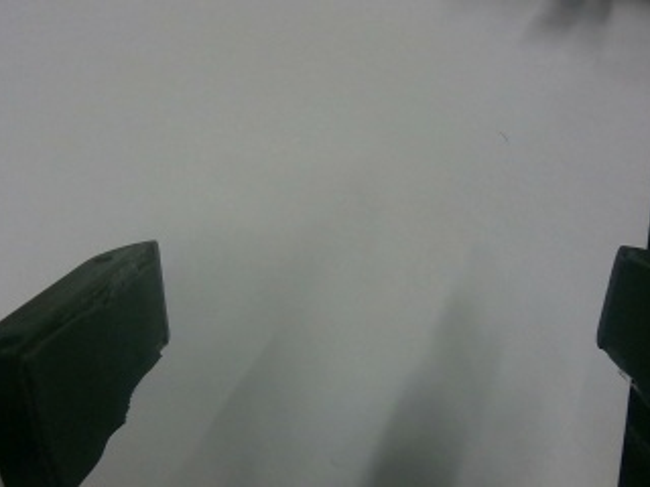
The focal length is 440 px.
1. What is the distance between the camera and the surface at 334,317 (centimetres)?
around 13.9 cm
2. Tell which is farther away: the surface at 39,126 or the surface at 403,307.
the surface at 39,126
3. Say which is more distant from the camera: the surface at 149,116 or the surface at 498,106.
the surface at 498,106
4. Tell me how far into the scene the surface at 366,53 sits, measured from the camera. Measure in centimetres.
around 22.5 cm
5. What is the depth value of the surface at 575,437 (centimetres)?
around 12.7 cm
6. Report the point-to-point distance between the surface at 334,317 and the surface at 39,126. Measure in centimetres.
around 13.0 cm
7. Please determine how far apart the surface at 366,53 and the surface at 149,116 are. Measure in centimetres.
around 11.3 cm
